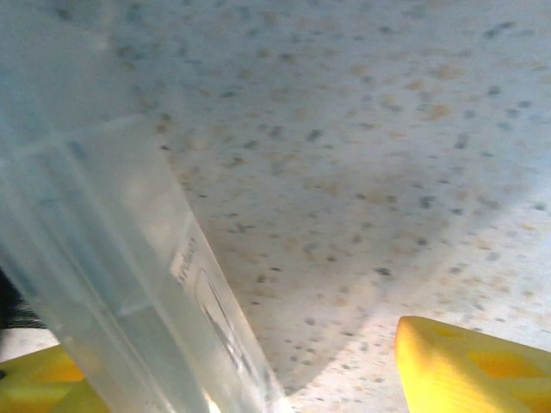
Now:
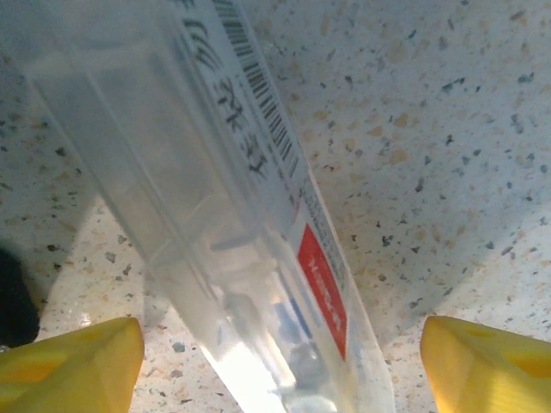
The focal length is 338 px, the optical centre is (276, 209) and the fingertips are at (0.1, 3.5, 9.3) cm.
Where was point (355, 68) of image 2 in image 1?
[390, 20]
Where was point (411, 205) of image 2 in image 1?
[454, 163]
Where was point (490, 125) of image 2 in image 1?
[541, 72]
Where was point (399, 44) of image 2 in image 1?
out of view
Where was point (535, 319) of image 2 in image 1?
out of view
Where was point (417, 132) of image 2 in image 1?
[460, 84]
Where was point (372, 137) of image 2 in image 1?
[411, 91]
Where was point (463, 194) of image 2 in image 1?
[510, 152]
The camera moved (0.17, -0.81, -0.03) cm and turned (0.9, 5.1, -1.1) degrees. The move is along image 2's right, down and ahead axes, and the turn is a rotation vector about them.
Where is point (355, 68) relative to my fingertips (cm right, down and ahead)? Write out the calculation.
Same point in image 1: (390, 20)
Lens distortion: small
Corrected for the turn = (390, 20) rotated by (-0.9, -5.1, 1.1) degrees = (360, 33)
Shift in y = 33 - 68 = -35 px
Pixels from centre = 33 - 209 = -176 px
Depth = (focal length * move down - pixels from centre * move ahead) / shift = (338 * (-0.81) - (-176) * (-0.03)) / (-35) = (-273.78 - 5.28) / (-35) = -279.06 / (-35) = 8.0 cm
Right of the camera = (x - centre x) * depth / focal length = (355 - 276) * 8.0 / 338 = 1.9 cm
Down from the camera = (y - centre y) * depth / focal length = (68 - 209) * 8.0 / 338 = -3.3 cm
From the fingertips = (right, down, depth) - fingertips = (1.9, -3.3, 8.0) - (0.1, 3.5, 9.3) = (1.8, -6.8, -1.3) cm
Is that point where the fingertips would close? no
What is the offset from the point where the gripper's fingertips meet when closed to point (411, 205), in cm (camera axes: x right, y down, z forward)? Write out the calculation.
Same point in image 1: (454, 163)
Lens distortion: small
Corrected for the turn = (454, 163) rotated by (-0.9, -5.1, 1.1) degrees = (418, 173)
Shift in y = 173 - 205 = -32 px
Pixels from centre = 173 - 209 = -36 px
Depth = (focal length * move down - pixels from centre * move ahead) / shift = (338 * (-0.81) - (-36) * (-0.03)) / (-32) = (-273.78 - 1.08) / (-32) = -274.86 / (-32) = 8.6 cm
Right of the camera = (x - centre x) * depth / focal length = (411 - 276) * 8.6 / 338 = 3.4 cm
Down from the camera = (y - centre y) * depth / focal length = (205 - 209) * 8.6 / 338 = -0.1 cm
From the fingertips = (right, down, depth) - fingertips = (3.4, -0.1, 8.6) - (0.1, 3.5, 9.3) = (3.3, -3.6, -0.7) cm
Is that point where the fingertips would close? no
